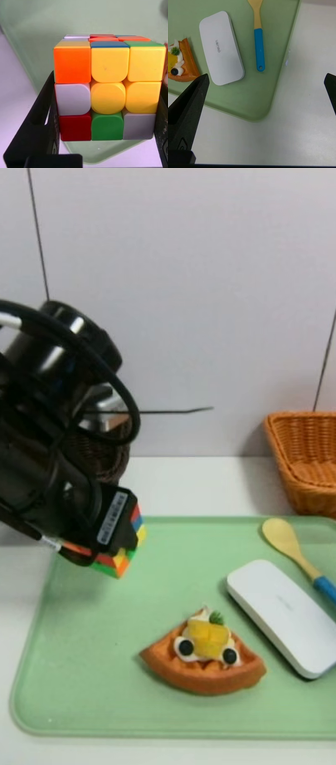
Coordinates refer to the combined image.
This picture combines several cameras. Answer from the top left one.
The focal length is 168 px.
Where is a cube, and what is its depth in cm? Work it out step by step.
Pixel: (109, 88)
Opposite edges: (91, 97), (125, 98)
Size in pixels = √((125 − 91)² + (98 − 97)²) = 34 px
Physical size ≈ 2.1 cm
Depth = focal length × physical size / size in pixels = 168 × 2.1 / 34 = 10.4 cm
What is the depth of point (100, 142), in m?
0.25
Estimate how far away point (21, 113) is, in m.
0.24
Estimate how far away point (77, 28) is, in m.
0.23
